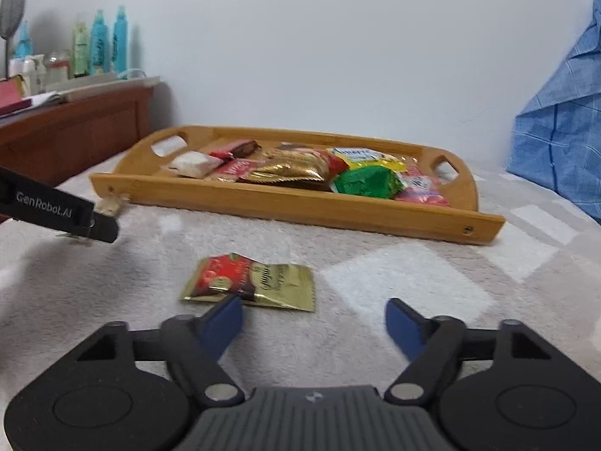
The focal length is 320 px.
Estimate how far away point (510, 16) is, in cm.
47.9
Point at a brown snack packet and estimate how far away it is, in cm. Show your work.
Position in the image: (282, 286)
Endpoints: (193, 275), (314, 286)
Size in pixels = sqrt((314 - 193)^2 + (286 - 275)^2) = 121 px
Actual size: about 7.2 cm
Distance from the camera = focal length * actual size / size in pixels = 320 * 7.2 / 121 = 19.0 cm
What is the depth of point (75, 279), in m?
0.17
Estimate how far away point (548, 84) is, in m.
0.52
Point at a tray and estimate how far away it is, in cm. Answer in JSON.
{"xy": [138, 178], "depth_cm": 24.9}
